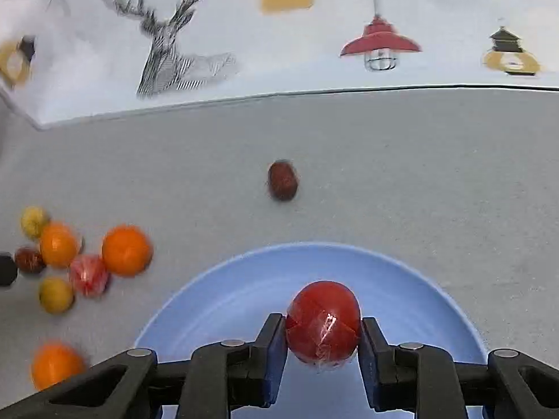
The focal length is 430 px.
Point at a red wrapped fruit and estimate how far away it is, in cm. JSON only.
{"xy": [324, 323], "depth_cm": 13.7}
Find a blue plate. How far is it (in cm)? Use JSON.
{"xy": [211, 300], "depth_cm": 24.8}
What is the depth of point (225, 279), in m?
0.251
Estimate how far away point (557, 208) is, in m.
0.278
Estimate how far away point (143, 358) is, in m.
0.088
